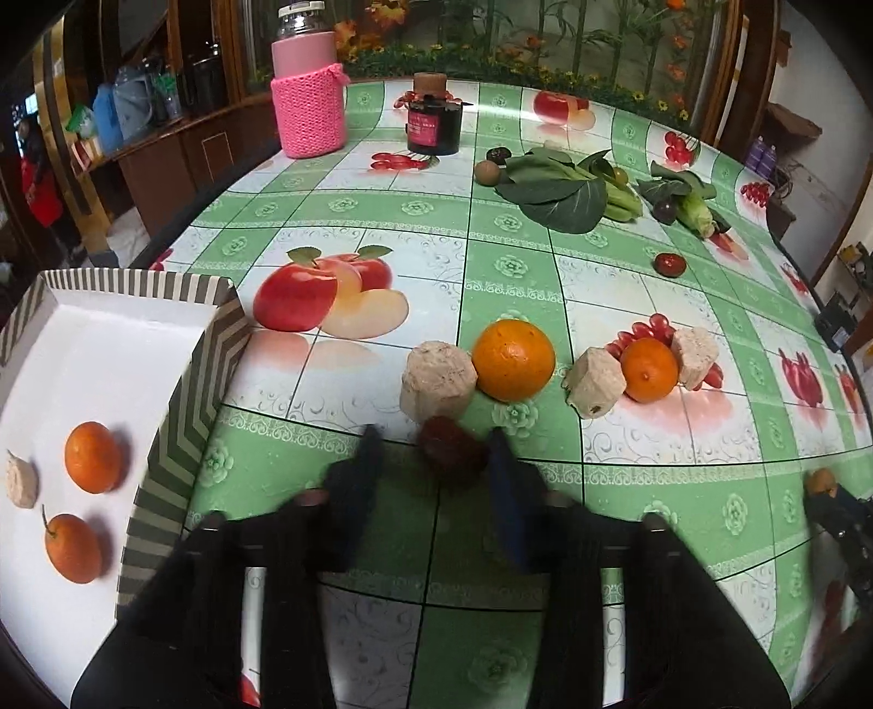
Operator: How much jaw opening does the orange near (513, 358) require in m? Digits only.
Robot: 0.032
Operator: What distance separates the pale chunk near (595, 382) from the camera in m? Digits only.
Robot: 0.126
